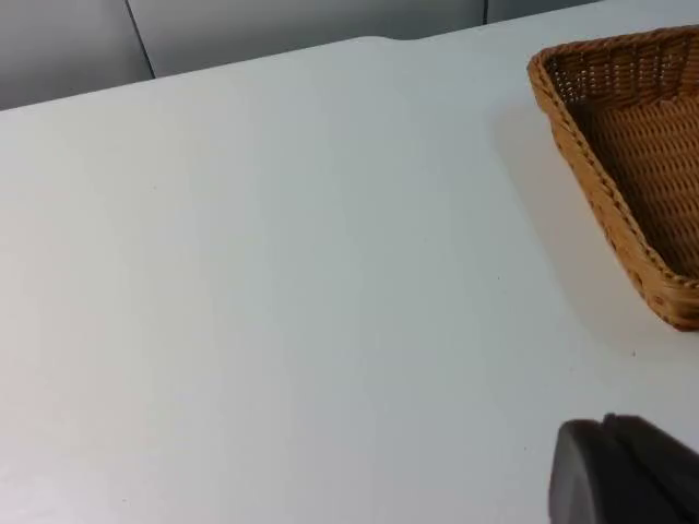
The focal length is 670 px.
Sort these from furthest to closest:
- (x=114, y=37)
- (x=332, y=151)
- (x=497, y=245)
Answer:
1. (x=114, y=37)
2. (x=332, y=151)
3. (x=497, y=245)

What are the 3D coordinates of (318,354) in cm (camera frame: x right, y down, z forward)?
(-2.5, 5.7, 47.4)

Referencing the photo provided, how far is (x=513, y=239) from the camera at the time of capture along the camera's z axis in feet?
1.723

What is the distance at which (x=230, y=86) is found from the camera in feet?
2.324

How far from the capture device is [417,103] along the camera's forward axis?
653 mm

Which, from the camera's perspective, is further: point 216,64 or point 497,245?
point 216,64

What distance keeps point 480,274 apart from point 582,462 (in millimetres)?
409

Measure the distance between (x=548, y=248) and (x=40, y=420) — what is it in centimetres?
38.6

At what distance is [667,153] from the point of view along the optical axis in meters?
0.563

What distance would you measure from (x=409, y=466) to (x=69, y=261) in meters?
0.335

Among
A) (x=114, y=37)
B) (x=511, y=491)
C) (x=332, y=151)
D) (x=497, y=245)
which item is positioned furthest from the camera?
(x=114, y=37)

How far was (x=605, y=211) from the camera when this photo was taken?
1.584 ft

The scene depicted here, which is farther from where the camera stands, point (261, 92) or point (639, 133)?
point (261, 92)

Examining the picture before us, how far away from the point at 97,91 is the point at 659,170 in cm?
61.5

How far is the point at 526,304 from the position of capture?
48.3 centimetres

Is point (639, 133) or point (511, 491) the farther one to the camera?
point (639, 133)

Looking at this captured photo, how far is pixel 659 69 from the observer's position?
23.29 inches

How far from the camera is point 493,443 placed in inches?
16.41

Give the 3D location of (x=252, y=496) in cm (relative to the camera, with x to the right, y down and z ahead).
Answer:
(-6.2, 13.6, 41.2)

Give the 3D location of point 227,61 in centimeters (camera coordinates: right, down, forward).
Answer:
(-14.7, -24.9, 78.9)

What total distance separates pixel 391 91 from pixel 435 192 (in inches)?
6.15

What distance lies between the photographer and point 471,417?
1.412ft

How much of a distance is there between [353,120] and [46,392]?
35.9 cm
